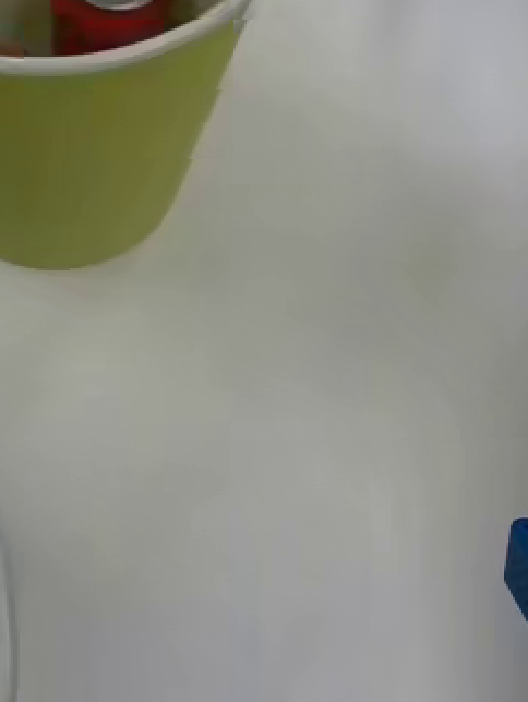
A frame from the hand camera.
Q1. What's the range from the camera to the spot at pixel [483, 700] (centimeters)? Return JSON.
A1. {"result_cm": 48}

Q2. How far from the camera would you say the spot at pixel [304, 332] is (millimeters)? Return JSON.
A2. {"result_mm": 525}

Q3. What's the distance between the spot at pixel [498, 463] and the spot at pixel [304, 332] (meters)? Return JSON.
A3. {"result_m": 0.14}

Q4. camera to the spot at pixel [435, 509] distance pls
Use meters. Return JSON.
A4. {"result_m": 0.51}

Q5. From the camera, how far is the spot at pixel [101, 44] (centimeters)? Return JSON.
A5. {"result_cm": 41}

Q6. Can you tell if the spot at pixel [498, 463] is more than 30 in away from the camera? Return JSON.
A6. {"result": false}

